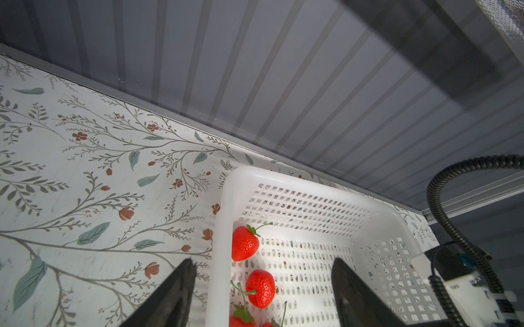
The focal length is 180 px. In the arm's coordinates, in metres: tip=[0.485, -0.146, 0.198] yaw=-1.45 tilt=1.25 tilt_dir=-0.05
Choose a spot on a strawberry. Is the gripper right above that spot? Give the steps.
Strawberry: at (261, 281)
Where the gripper would land: (218, 293)
Offset right in the image ≈ 0.071 m
Offset up in the image ≈ 0.026 m
Image right, in the arm's axes = (cos(yaw), sin(yaw)) = (cos(-1.45), sin(-1.45)) = (0.121, -0.993)
Image up, in the arm's axes = (-sin(yaw), cos(yaw)) = (0.993, 0.121)
Move = offset right * image right + offset up * image up = 0.071 * (0.121, -0.993) + 0.026 * (0.993, 0.121) = (0.034, -0.067) m
Goal = tip + move = (0.485, -0.146) + (0.034, -0.067) = (0.519, -0.213) m
Distance to move = sqrt(0.034^2 + (-0.067)^2) = 0.075 m
Lined up (within 0.02 m)? 0.075 >= 0.02, so no
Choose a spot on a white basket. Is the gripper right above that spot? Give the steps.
White basket: at (330, 223)
Where the gripper would land: (218, 293)
Offset right in the image ≈ 0.201 m
Offset up in the image ≈ 0.120 m
Image right, in the arm's axes = (cos(yaw), sin(yaw)) = (cos(-1.45), sin(-1.45)) = (0.121, -0.993)
Image up, in the arm's axes = (-sin(yaw), cos(yaw)) = (0.993, 0.121)
Move = offset right * image right + offset up * image up = 0.201 * (0.121, -0.993) + 0.120 * (0.993, 0.121) = (0.143, -0.185) m
Goal = tip + move = (0.485, -0.146) + (0.143, -0.185) = (0.628, -0.331) m
Distance to move = sqrt(0.143^2 + (-0.185)^2) = 0.234 m
Lined up (within 0.02 m)? 0.234 >= 0.02, so no
